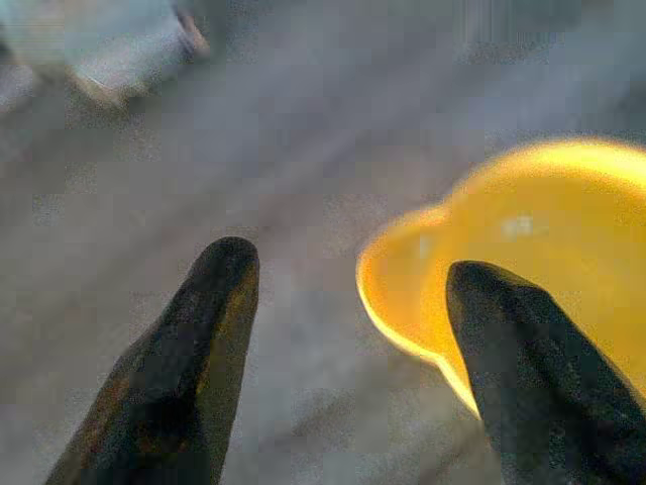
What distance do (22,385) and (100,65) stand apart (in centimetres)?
17.8

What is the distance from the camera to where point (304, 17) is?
0.288 m

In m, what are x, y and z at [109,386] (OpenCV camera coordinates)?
(-0.033, 0.022, 0.061)

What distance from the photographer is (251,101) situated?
26.5 centimetres

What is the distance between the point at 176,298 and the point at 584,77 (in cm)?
25.2

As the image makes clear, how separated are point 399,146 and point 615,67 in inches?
5.01

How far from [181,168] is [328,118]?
3.81 inches

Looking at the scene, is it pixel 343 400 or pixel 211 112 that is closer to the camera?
pixel 343 400

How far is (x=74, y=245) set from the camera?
248 millimetres

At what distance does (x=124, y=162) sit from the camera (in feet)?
0.869

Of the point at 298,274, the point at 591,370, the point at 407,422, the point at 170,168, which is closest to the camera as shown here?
the point at 591,370

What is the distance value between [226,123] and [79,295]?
5.33 inches

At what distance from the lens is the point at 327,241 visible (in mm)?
217

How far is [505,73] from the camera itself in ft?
0.783

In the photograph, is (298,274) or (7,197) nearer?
(298,274)

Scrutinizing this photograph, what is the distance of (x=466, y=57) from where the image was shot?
248mm

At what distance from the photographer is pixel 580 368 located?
6.2 cm

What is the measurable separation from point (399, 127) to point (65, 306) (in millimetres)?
218

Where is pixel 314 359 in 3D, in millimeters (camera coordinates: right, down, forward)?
(-6, 57, 193)

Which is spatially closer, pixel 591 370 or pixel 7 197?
pixel 591 370

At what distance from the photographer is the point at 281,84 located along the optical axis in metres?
0.267

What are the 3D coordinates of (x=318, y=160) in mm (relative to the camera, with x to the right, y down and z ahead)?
(-5, -46, 239)

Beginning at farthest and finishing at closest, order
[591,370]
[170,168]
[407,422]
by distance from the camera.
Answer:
1. [170,168]
2. [407,422]
3. [591,370]
